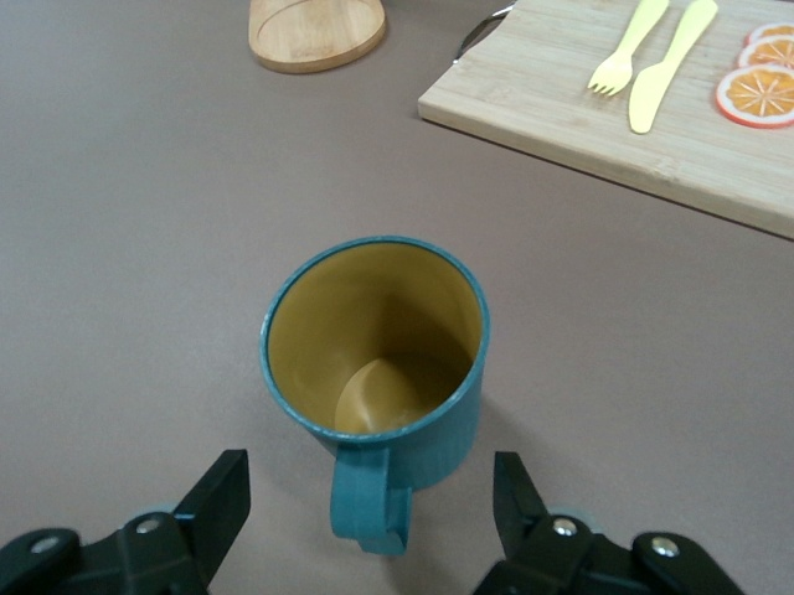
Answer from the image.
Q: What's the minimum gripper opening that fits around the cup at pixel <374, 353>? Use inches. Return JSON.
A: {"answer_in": 2.6}
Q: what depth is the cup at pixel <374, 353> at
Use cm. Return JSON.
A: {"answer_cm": 26.6}
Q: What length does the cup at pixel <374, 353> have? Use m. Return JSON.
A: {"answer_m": 0.117}
